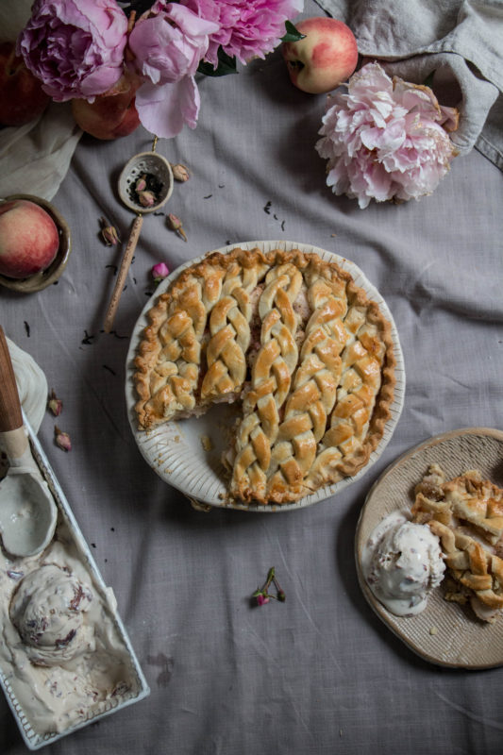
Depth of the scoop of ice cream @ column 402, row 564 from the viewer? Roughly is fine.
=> 90 centimetres.
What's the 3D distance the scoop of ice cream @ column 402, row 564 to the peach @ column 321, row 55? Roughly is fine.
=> 47 centimetres.
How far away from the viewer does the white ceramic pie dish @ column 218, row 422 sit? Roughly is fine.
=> 95 centimetres.
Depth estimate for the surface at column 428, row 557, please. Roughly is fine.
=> 90 centimetres.
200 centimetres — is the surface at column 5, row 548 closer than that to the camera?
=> Yes.
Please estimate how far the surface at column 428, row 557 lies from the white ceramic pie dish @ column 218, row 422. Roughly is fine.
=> 23 centimetres.
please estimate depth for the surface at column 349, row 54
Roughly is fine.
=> 93 centimetres.
